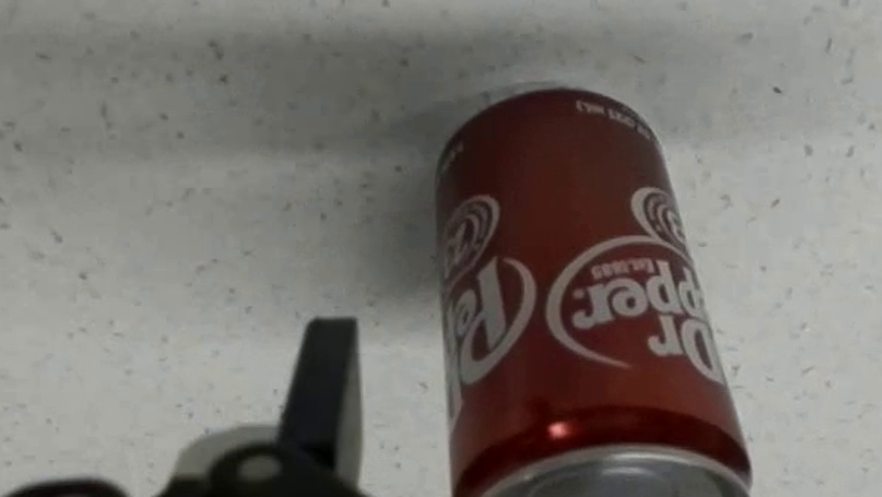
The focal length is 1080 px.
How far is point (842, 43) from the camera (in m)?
0.252
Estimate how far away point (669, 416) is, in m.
0.189
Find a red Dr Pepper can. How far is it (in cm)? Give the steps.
Pixel: (569, 261)
Endpoints: (445, 350), (712, 332)
Apparent size = sqrt((712 - 445)**2 + (350 - 332)**2) = 268 px
Actual size ~ 5.3 cm
Distance = focal length * actual size / apparent size = 1080 * 5.3 / 268 = 21.4 cm
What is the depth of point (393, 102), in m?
0.258
